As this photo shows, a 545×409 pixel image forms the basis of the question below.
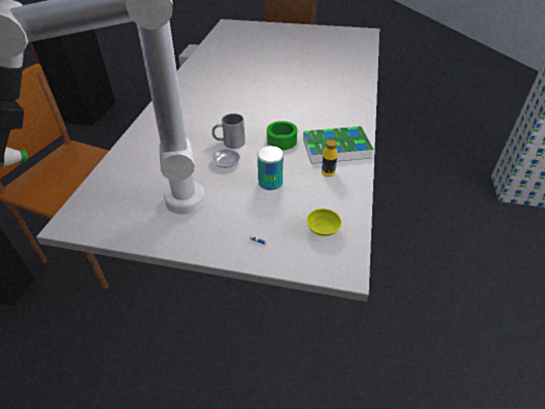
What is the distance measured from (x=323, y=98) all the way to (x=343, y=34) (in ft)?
2.171

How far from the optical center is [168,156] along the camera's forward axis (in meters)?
0.986

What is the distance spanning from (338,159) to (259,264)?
1.551 ft

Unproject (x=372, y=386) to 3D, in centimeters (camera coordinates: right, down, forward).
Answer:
(37.6, 68.1, 155.5)

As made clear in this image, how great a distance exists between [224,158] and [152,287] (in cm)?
88.5

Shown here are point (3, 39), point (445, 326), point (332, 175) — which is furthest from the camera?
point (445, 326)

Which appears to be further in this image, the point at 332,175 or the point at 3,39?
the point at 332,175

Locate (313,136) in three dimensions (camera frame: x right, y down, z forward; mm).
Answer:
(135, -224, 1325)

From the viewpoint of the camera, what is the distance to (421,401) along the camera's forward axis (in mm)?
1516

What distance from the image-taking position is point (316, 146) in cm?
128.4

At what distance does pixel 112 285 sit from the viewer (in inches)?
74.11

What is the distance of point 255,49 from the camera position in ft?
6.300

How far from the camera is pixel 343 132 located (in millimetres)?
1341

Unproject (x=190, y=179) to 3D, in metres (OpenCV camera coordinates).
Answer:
(-0.220, -0.067, 1.082)

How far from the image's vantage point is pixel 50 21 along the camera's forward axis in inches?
30.18

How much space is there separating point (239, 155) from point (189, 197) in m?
0.248

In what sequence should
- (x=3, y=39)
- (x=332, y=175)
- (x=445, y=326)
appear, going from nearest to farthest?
(x=3, y=39), (x=332, y=175), (x=445, y=326)

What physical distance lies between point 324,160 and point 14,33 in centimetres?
80.6

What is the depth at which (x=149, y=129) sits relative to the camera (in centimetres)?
142.8

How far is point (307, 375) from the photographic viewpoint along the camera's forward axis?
158.5 cm

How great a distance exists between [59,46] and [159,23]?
2.118 metres

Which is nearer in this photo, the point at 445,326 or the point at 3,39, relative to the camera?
the point at 3,39
